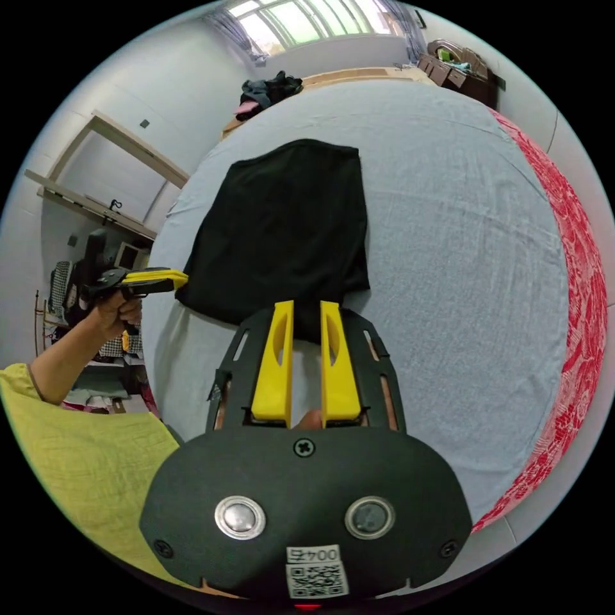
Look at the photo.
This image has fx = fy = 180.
Need to know if point (166, 309) is further from the camera than point (278, 173). (Y/N)
Y
Need to know if point (449, 202) is further from the camera than point (403, 168). (Y/N)
N
Need to know if point (230, 232) is further from the camera than point (340, 192). (Y/N)
Y
I'm wondering how far point (398, 194) is from point (278, 173).
~237 mm
Work out how far point (398, 194) is from the camera's viewpoint.
~237 mm
Report the point-to-point distance between point (230, 232) and point (403, 168).
~365 mm
